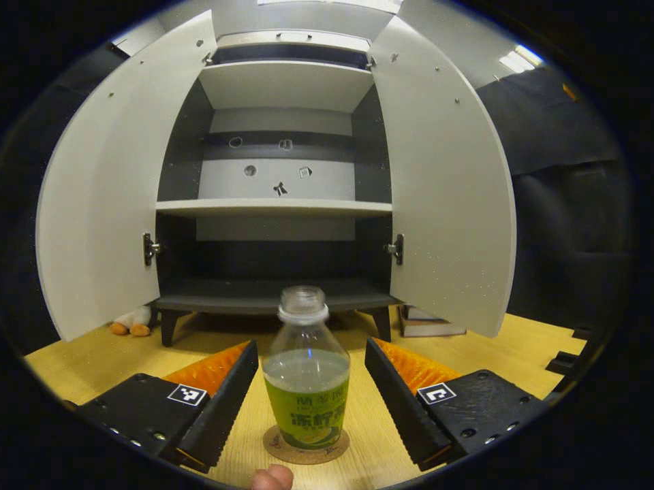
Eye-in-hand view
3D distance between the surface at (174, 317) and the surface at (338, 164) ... 0.64 m
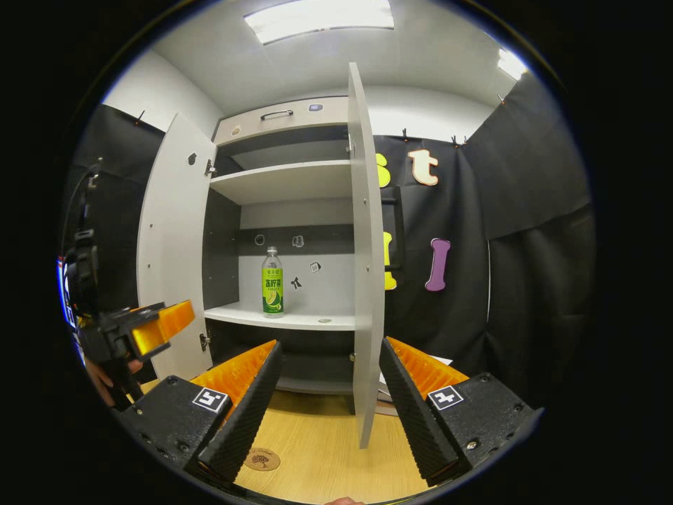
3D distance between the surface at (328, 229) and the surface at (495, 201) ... 0.97 m
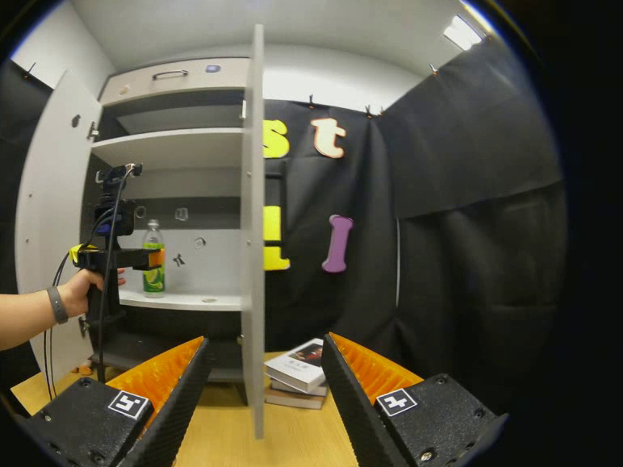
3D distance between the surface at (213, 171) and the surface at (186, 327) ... 0.68 m
